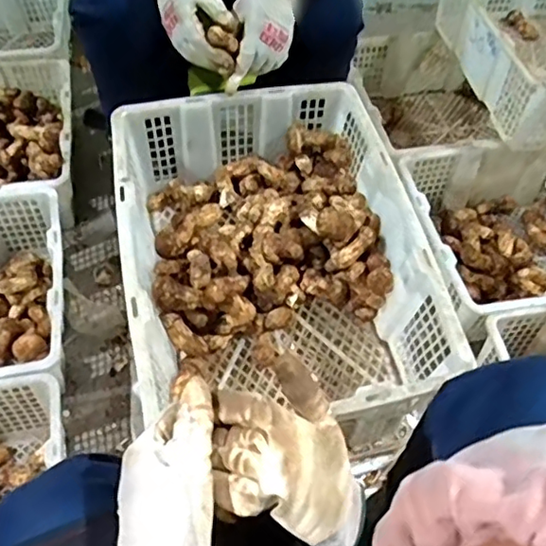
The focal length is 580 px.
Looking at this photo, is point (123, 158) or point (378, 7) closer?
point (123, 158)

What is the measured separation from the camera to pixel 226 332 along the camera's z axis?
2.543ft

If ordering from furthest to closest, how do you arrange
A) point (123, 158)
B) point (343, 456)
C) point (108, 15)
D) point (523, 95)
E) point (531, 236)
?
point (531, 236)
point (523, 95)
point (108, 15)
point (123, 158)
point (343, 456)

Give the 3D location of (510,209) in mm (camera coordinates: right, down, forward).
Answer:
(510, -136, 1255)

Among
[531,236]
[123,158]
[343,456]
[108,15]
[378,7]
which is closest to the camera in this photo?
[343,456]

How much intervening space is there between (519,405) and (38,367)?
0.638 metres

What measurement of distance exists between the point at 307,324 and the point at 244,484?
0.427 meters

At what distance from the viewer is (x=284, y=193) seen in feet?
2.945

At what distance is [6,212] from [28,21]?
67.8 centimetres

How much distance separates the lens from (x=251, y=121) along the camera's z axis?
2.845 feet

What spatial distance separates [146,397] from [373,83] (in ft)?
3.626

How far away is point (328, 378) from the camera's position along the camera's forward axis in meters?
0.789

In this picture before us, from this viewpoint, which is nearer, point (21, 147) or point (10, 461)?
point (10, 461)

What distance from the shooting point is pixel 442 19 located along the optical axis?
134.7 centimetres

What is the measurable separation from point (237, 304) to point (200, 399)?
1.083 ft

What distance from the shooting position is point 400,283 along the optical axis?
73.7 cm

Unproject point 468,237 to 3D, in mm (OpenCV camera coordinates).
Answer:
(386, -69, 1150)

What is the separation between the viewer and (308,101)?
861 mm

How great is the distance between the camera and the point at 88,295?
1.092 m

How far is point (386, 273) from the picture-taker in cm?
74.4

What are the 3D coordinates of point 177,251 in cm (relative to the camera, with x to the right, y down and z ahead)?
(-13.4, -3.1, 81.6)

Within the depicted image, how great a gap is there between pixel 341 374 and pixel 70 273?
601 mm

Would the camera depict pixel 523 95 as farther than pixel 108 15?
Yes
